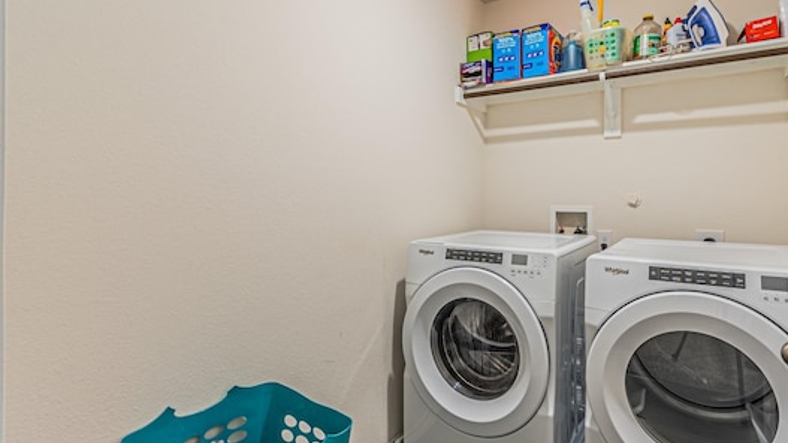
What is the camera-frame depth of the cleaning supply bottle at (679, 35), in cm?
186.5
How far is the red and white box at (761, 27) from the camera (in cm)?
170.0
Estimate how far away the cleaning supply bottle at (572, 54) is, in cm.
208.0
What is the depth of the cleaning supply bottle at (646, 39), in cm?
193.8
